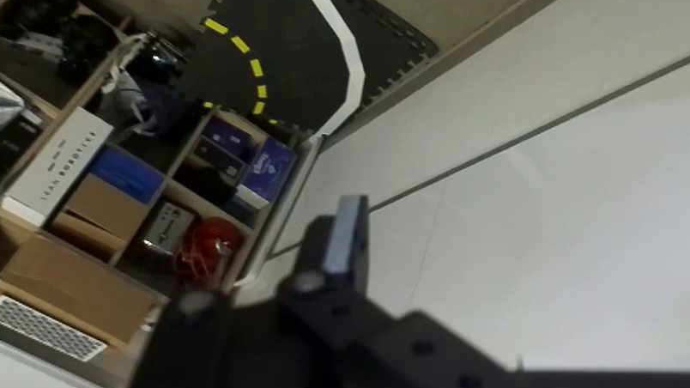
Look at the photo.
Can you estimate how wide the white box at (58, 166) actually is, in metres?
roughly 0.141 m
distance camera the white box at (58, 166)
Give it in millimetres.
2049 mm or so.
